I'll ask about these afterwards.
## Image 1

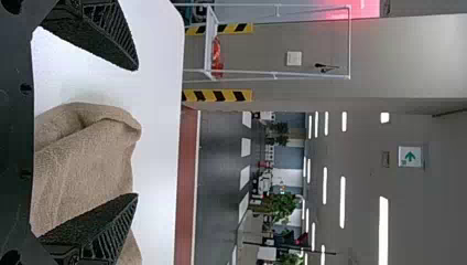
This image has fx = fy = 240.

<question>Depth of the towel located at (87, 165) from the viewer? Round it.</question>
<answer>About 0.3 m</answer>
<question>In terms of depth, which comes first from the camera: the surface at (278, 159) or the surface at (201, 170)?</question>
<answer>The surface at (201, 170)</answer>
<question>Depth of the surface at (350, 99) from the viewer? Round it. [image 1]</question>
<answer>About 2.0 m</answer>
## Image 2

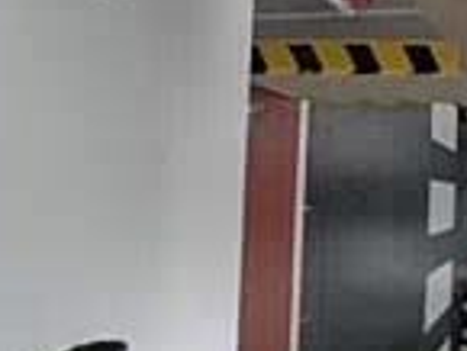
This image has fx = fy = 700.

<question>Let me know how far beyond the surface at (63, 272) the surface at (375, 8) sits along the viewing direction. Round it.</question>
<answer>About 1.6 m</answer>
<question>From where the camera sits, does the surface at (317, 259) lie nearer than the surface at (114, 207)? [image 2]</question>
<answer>No</answer>
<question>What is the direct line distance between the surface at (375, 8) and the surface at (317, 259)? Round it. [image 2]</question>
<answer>About 1.7 m</answer>
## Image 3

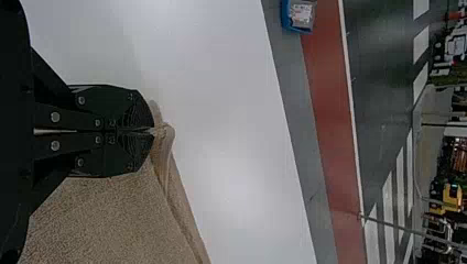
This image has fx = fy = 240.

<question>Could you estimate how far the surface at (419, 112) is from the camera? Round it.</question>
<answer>About 5.9 m</answer>
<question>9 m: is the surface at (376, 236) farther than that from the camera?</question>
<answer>No</answer>
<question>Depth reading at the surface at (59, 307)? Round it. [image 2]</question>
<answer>About 0.4 m</answer>
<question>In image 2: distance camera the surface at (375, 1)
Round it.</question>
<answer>About 2.1 m</answer>
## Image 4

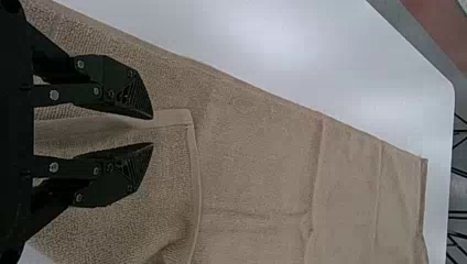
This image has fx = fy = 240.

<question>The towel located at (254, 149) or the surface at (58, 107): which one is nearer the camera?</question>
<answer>The surface at (58, 107)</answer>
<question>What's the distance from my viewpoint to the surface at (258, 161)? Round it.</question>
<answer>About 0.3 m</answer>
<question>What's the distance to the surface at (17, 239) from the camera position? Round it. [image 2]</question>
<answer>About 0.4 m</answer>
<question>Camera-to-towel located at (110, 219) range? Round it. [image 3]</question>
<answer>About 0.2 m</answer>
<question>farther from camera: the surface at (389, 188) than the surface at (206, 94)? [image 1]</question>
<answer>Yes</answer>
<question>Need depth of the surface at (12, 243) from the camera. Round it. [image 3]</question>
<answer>About 0.1 m</answer>
